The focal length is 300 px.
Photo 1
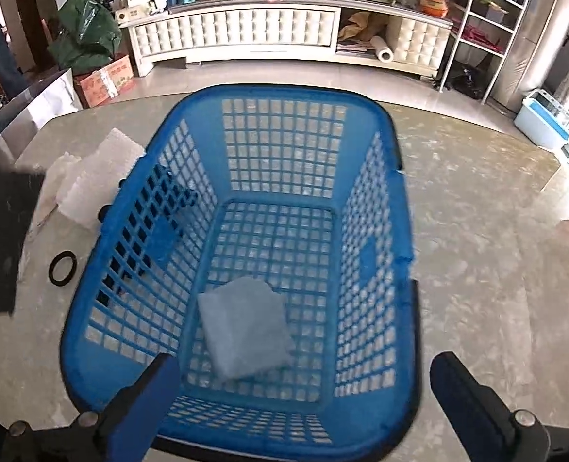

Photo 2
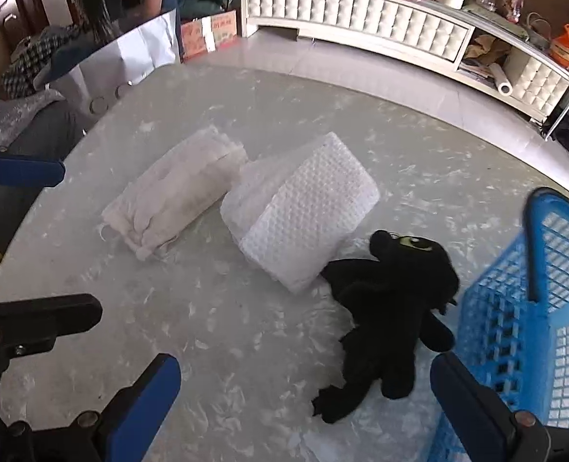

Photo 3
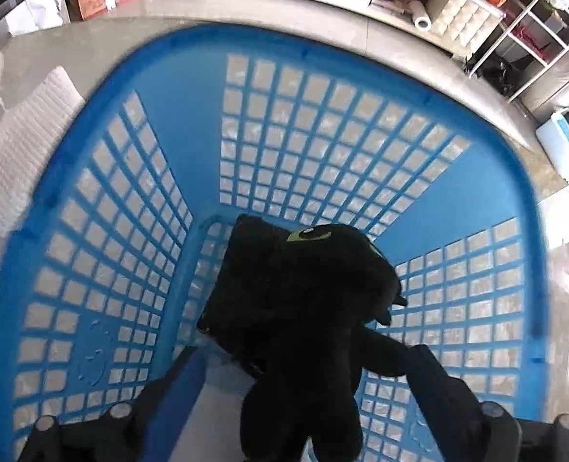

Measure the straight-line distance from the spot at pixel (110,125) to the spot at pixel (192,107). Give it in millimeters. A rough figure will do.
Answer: About 46 mm
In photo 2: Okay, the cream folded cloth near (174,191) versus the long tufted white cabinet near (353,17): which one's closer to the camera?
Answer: The cream folded cloth
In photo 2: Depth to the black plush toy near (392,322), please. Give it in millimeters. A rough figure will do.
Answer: About 188 mm
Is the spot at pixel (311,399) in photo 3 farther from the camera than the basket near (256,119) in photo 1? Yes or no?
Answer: No
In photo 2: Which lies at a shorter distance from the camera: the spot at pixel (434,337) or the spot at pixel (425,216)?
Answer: The spot at pixel (434,337)
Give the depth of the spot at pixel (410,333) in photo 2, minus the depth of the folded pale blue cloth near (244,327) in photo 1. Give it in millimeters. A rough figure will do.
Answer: -72 mm
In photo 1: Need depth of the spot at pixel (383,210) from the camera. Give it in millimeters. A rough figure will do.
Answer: About 187 mm
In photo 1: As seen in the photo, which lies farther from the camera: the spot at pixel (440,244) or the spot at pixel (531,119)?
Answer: The spot at pixel (531,119)
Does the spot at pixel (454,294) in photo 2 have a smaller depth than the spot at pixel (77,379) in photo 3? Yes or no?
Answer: No
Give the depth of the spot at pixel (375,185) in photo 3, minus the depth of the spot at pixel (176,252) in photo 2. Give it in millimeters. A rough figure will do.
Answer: -99 mm
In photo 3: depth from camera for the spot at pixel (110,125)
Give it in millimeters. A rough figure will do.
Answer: About 100 mm
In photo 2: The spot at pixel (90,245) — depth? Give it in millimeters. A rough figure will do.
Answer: About 271 mm
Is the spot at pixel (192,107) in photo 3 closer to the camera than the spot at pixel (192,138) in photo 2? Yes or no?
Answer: Yes
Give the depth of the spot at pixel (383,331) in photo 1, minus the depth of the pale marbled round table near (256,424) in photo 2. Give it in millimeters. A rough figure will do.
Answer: -42 mm
